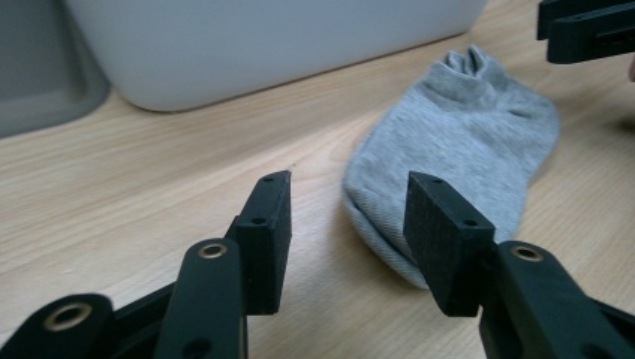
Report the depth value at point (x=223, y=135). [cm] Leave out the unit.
16.7
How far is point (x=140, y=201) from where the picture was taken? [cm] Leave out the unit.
13.6
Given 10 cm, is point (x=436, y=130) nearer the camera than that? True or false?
False
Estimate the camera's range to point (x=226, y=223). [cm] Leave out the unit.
13.5
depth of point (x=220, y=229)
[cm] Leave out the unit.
13.2
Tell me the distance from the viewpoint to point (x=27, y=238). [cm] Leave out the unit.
11.9
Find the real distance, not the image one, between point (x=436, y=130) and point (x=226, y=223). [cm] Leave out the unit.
11.5
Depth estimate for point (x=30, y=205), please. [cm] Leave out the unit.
12.7
